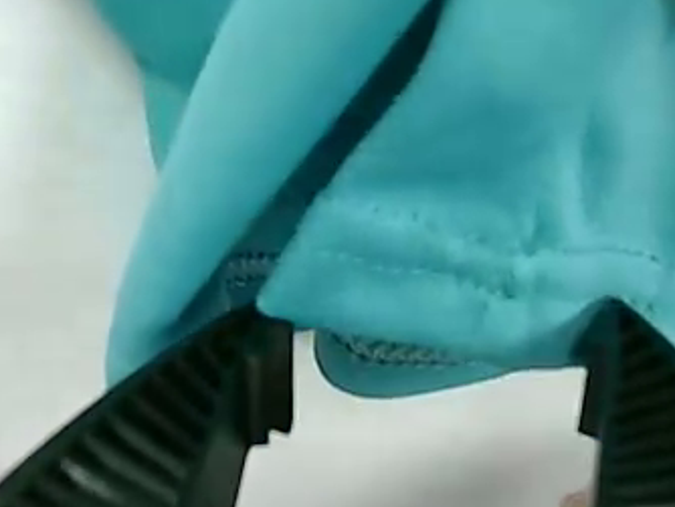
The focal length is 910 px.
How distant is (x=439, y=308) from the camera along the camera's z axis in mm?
134

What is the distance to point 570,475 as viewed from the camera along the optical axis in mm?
194

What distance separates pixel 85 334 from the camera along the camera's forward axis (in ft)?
0.595

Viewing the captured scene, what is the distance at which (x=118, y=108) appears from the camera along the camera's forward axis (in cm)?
16.1

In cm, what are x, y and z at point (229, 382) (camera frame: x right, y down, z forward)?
(-1.3, 1.6, 11.2)

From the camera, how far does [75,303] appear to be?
0.586 feet

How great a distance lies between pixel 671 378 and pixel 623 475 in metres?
0.020

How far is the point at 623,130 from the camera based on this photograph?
0.130 meters

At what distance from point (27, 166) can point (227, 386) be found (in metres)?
0.076

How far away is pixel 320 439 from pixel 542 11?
106 mm

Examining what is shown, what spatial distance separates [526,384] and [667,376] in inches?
2.99

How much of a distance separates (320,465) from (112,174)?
0.075 meters

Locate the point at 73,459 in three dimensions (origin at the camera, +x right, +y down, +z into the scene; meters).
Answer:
(-0.028, 0.022, 0.097)

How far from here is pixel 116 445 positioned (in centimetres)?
10.0

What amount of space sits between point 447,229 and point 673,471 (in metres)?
0.048

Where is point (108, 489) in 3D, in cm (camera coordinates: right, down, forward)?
(-2.3, 2.4, 9.4)

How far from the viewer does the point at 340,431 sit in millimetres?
191

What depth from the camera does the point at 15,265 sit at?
17.5 centimetres
